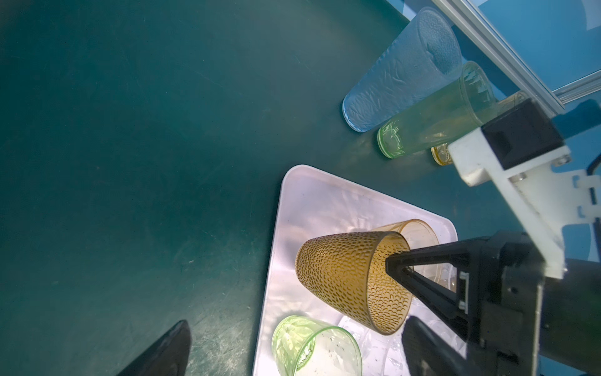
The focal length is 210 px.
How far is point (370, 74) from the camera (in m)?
0.288
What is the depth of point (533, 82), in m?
0.548
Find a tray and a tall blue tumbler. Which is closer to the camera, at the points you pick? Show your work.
Tray: at (326, 205), depth: about 29.8 cm
Tall blue tumbler: at (418, 65), depth: about 23.0 cm
Depths: 23.0 < 29.8
Closer to the camera: tall blue tumbler
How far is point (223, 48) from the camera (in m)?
0.266
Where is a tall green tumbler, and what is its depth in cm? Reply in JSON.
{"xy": [460, 107], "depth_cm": 25.4}
